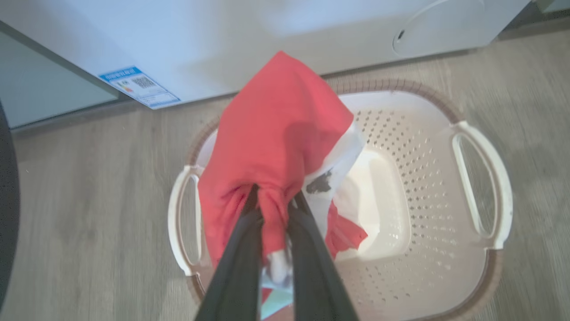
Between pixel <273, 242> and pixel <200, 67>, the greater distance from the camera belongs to pixel <200, 67>.
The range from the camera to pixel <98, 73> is 32 cm.
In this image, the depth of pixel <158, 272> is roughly 40 cm.
